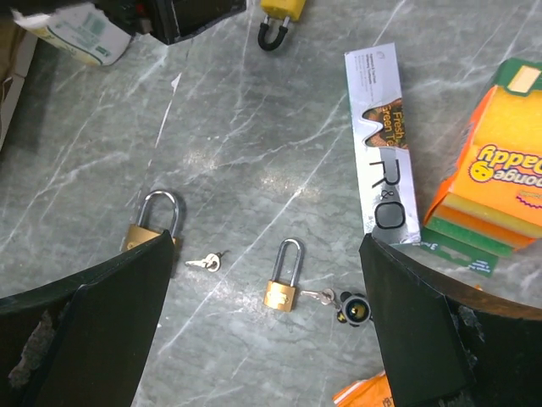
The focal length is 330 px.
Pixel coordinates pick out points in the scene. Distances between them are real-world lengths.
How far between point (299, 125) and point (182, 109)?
0.151m

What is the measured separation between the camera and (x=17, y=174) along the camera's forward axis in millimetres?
478

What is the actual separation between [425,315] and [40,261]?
517mm

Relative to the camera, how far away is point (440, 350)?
0.075 meters

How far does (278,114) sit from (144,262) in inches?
11.22

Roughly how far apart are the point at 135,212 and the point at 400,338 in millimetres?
382

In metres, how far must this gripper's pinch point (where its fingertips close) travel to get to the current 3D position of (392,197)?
0.178

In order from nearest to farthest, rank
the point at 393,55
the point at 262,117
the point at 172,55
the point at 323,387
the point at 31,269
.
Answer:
the point at 393,55 < the point at 323,387 < the point at 262,117 < the point at 172,55 < the point at 31,269

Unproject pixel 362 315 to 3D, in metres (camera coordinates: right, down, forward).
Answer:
(0.080, 0.105, 0.310)

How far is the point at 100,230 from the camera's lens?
42.7cm

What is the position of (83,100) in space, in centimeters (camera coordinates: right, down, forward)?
(-26.8, -14.0, 45.7)

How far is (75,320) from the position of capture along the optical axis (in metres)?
0.080

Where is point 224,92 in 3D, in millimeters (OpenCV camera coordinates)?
(-62, -129, 396)

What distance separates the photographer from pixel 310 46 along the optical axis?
371 mm

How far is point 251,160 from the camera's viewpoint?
0.377 meters

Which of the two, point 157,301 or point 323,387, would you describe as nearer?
point 157,301

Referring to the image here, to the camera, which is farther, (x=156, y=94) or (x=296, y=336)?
(x=156, y=94)

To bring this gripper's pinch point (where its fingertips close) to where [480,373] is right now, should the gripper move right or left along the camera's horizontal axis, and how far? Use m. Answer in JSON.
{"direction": "right", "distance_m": 0.044}

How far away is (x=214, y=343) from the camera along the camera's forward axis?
367mm

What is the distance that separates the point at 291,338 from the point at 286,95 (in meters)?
0.263

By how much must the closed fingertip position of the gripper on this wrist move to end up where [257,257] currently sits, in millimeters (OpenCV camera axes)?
(-16, 42, 214)

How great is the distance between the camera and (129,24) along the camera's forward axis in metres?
0.229

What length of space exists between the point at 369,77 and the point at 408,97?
0.182 ft

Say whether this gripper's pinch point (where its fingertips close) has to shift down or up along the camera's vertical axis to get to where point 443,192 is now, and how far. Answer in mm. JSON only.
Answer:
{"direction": "up", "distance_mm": 26}

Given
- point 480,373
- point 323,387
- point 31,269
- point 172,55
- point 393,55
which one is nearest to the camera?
point 480,373

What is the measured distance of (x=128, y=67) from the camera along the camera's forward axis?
44.0 cm

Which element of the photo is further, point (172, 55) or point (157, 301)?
point (172, 55)
